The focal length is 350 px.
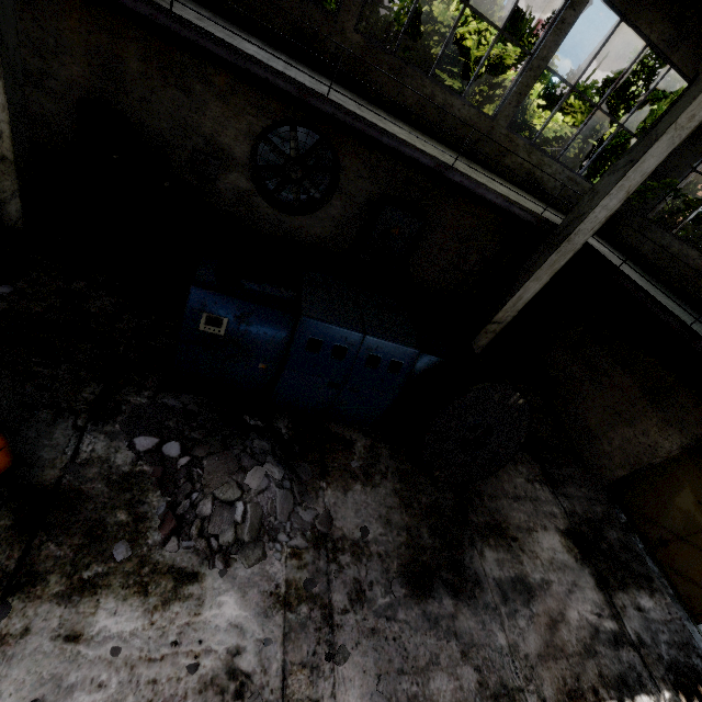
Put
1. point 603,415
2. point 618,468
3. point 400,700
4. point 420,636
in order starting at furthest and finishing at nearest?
point 603,415 → point 618,468 → point 420,636 → point 400,700

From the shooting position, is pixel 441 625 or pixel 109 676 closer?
pixel 109 676

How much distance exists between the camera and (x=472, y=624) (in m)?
4.97

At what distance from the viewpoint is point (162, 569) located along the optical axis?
3.88 m

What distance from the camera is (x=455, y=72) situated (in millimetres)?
11977

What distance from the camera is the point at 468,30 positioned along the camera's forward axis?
12164mm

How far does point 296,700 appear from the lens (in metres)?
3.63

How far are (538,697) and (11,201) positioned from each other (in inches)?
425

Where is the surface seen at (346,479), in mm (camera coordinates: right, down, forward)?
(-80, 2088, 5688)

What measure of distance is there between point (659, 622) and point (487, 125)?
429 inches

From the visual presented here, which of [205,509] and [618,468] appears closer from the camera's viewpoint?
[205,509]

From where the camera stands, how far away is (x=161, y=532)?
4109 mm

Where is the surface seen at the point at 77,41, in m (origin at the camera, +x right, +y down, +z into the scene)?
(-5.21, -5.90, 6.68)

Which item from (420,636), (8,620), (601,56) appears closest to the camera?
(8,620)

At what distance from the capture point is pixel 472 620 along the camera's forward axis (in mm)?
5016

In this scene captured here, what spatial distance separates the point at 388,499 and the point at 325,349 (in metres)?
2.71

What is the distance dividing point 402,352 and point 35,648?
5222 mm

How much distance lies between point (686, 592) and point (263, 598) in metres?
8.63

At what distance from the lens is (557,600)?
19.3 feet

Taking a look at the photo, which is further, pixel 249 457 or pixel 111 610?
pixel 249 457

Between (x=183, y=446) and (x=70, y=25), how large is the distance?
8113 mm

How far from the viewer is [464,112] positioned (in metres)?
8.16

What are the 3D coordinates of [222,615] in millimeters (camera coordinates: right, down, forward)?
(-1409, 2895, 3836)
